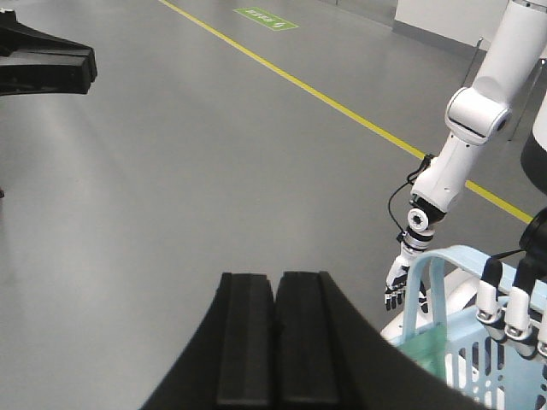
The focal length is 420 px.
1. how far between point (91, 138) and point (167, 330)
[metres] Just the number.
1.25
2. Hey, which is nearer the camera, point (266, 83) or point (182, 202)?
point (182, 202)
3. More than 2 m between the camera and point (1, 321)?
no
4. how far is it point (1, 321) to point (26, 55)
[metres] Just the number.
1.28
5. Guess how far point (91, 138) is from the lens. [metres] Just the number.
2.13
